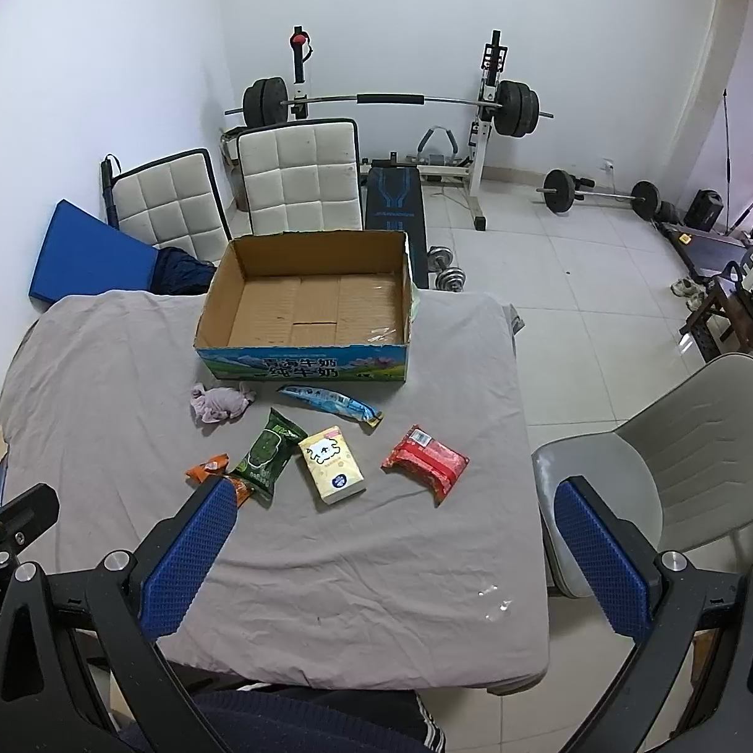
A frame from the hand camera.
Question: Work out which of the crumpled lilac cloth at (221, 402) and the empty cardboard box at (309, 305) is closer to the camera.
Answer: the crumpled lilac cloth

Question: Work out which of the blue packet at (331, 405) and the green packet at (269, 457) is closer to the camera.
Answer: the green packet

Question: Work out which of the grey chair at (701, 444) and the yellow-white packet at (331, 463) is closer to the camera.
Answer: the yellow-white packet

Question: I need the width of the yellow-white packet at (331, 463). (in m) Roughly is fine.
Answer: about 0.06 m

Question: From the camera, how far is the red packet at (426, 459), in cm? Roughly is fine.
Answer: about 52 cm

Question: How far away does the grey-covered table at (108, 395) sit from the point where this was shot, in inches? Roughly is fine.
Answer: about 23 in

